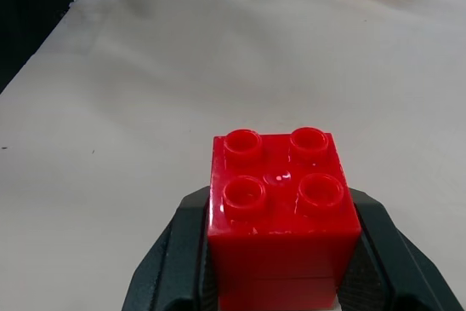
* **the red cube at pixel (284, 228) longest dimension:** 4.5 centimeters
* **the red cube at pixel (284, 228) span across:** 3.1 centimeters
